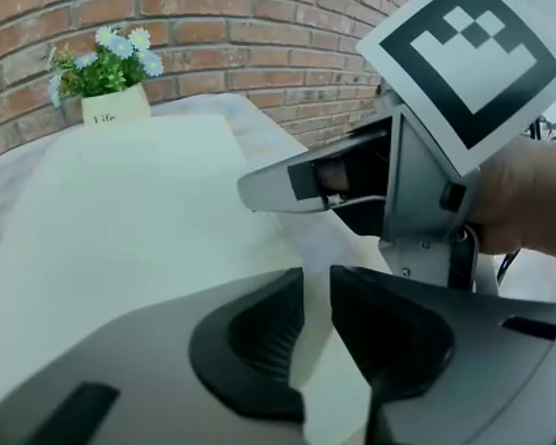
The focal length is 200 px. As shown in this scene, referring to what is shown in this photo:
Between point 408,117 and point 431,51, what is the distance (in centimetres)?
2.9

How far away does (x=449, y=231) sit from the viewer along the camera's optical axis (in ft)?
0.259

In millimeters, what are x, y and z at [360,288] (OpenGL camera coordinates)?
(27, -23, -63)

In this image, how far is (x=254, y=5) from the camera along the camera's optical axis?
0.905ft

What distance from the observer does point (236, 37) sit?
1.056ft

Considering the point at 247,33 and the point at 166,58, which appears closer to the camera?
the point at 166,58

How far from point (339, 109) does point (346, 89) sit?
8.3cm

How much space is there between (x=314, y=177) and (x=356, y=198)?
28mm

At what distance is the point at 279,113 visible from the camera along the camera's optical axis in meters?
0.543

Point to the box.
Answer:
[111,195]

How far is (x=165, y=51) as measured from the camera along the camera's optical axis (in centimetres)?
28.5

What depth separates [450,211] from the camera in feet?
0.238

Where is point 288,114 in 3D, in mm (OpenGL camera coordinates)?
(26, 340, -565)

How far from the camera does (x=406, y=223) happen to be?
0.299ft

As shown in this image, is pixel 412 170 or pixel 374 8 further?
pixel 374 8

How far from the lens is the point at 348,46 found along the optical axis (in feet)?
1.493

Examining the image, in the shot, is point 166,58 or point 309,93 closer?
point 166,58

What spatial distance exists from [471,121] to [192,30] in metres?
0.484
